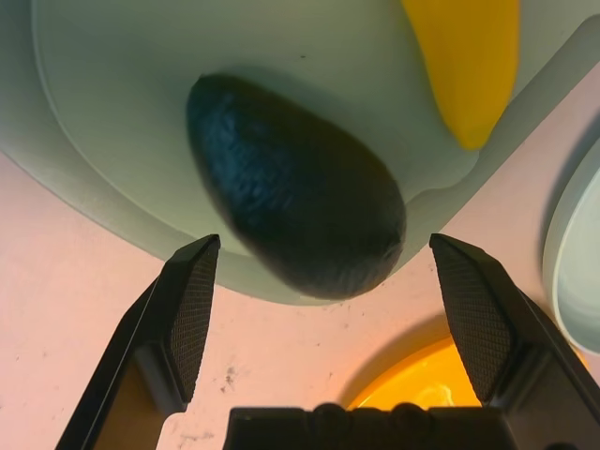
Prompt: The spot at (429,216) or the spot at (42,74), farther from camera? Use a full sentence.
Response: Measured from the camera, the farther of the spot at (429,216) and the spot at (42,74) is the spot at (429,216).

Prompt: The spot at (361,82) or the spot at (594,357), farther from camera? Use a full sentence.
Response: Measured from the camera, the farther of the spot at (361,82) and the spot at (594,357) is the spot at (594,357).

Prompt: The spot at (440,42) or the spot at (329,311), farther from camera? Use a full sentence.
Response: Measured from the camera, the farther of the spot at (440,42) and the spot at (329,311) is the spot at (329,311).

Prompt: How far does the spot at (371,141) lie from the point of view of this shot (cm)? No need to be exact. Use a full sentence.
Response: The distance between the lens and the spot at (371,141) is 16 cm.

